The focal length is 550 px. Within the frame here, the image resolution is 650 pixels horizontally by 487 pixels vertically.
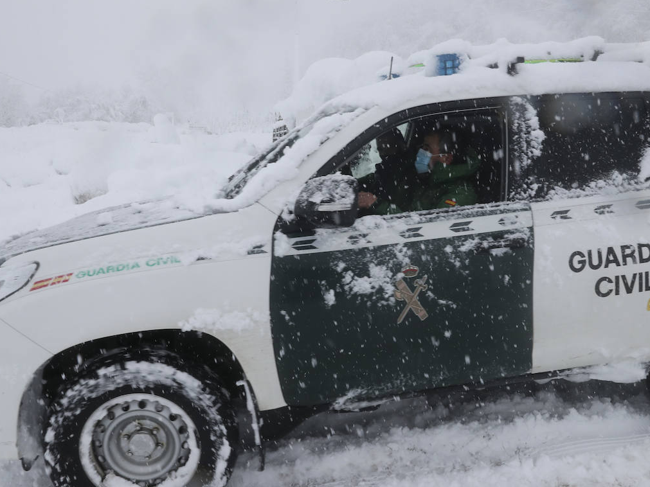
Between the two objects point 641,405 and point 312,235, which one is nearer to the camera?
point 312,235

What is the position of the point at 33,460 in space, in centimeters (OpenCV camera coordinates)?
(-138, 102, 260)

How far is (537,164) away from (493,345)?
0.96 m

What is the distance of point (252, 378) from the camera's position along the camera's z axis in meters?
2.57

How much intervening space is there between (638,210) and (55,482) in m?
3.18

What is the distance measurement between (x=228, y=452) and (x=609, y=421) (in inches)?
90.3

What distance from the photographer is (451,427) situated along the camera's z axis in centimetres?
330

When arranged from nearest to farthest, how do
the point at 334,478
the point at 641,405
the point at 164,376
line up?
the point at 164,376 < the point at 334,478 < the point at 641,405

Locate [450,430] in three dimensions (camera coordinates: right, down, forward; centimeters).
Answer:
(75, 112, 327)

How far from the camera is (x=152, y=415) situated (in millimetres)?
2530

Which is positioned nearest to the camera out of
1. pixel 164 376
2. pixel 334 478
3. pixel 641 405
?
pixel 164 376

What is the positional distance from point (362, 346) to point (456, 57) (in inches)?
65.9

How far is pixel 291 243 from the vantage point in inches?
99.0

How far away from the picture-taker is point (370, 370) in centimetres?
266

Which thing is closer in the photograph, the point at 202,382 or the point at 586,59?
the point at 202,382

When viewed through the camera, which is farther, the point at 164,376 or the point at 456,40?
the point at 456,40

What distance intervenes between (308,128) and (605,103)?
1.61 meters

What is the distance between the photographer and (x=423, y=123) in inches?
113

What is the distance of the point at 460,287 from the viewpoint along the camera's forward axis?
2661 millimetres

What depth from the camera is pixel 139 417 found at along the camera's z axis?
255 cm

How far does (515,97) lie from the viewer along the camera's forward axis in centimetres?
280

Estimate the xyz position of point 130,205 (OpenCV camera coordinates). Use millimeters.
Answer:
(-1206, -233, 3397)

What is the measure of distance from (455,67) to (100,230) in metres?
2.06
